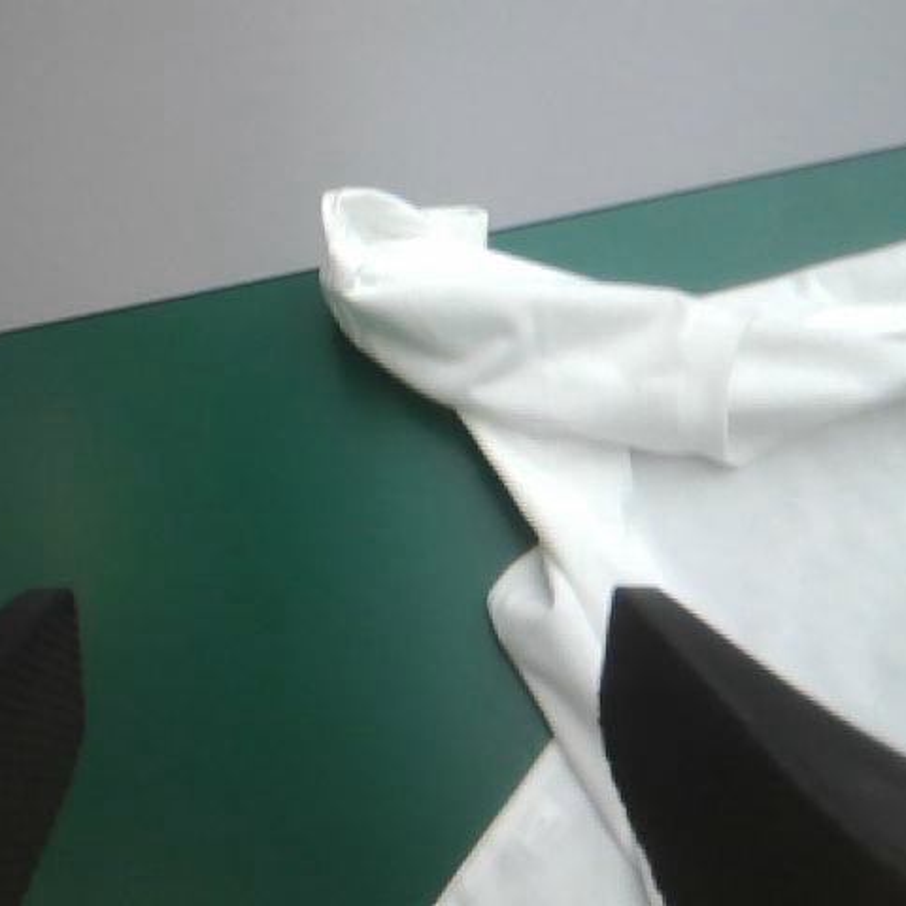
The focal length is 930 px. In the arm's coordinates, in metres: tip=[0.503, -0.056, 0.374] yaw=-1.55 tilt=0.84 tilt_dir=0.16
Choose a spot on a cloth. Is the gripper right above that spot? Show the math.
Cloth: pixel (733, 448)
Where the gripper would land: (463, 802)
Error right in the picture ≈ 0.132 m
Error up in the picture ≈ 0.140 m
Picture right, in the arm's axes = (cos(yaw), sin(yaw)) = (cos(-1.55), sin(-1.55)) = (0.021, -1.000)
Picture up, in the arm's axes = (-sin(yaw), cos(yaw)) = (1.000, 0.021)
Move = error right * picture right + error up * picture up = 0.132 * (0.021, -1.000) + 0.140 * (1.000, 0.021) = (0.143, -0.129) m
Target = tip + move = (0.503, -0.056) + (0.143, -0.129) = (0.646, -0.185) m
Length of the move = sqrt(0.143^2 + (-0.129)^2) = 0.193 m
Lined up (within 0.02 m)? 0.193 >= 0.02, so no
